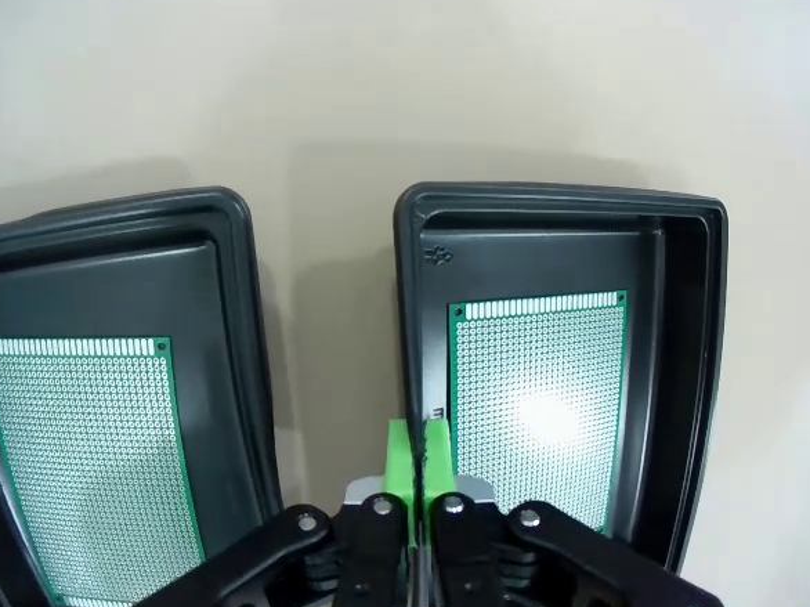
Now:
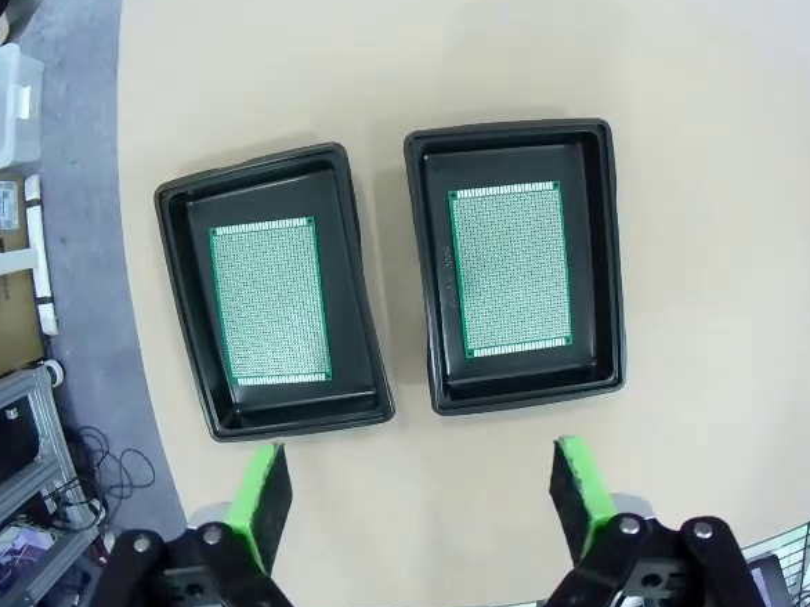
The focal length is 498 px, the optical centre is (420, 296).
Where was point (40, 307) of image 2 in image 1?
out of view
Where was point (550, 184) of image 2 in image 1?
[611, 297]
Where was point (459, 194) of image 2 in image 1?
[469, 311]
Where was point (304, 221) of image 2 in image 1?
[151, 347]
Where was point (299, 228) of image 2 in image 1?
[141, 360]
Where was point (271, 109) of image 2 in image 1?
[109, 106]
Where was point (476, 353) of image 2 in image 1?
hidden
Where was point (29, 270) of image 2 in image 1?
out of view
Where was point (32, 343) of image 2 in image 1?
out of view
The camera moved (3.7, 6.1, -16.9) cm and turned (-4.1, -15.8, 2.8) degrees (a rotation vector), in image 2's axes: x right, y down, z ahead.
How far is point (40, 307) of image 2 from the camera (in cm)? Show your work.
In image 1: out of view, so can't triangulate
Depth by eye ≈ 123.7 cm
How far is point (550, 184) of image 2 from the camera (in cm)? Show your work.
In image 1: (611, 297)
Lens distortion: too large to triangulate
Depth by eye ≈ 33.5 cm
